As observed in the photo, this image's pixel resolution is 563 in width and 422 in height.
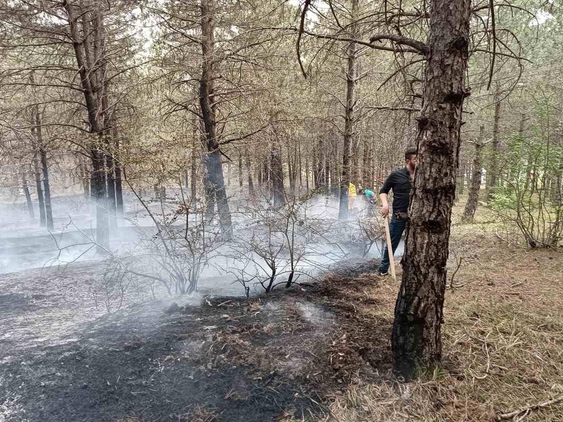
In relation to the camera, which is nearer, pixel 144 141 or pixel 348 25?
pixel 348 25

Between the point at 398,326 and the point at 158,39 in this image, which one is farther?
the point at 158,39

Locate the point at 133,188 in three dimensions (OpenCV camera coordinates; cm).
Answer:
(-223, -34, 517)

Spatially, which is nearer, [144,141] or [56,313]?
[56,313]

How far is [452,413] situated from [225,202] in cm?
742

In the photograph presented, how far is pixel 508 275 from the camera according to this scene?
5611 millimetres

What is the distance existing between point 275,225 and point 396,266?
246 cm

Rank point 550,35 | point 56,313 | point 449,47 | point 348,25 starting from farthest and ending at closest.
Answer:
1. point 550,35
2. point 56,313
3. point 348,25
4. point 449,47

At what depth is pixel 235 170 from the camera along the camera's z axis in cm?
3523

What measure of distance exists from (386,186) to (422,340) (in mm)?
3255

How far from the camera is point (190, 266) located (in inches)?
204

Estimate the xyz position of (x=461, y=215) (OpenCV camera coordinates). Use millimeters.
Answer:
(6889, 167, 14726)

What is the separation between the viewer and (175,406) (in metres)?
2.78

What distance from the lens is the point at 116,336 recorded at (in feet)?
12.7

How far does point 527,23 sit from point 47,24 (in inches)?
371

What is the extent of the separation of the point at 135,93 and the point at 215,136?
9.79 ft

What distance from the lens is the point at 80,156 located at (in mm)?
14893

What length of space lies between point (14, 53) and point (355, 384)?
40.8 ft

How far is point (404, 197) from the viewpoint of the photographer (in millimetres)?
6017

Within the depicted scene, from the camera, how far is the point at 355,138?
47.3ft

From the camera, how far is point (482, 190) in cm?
2443

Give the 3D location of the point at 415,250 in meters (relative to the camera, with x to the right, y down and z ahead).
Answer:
(1.04, 0.31, 2.94)

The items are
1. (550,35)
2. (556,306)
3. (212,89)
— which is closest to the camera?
(556,306)
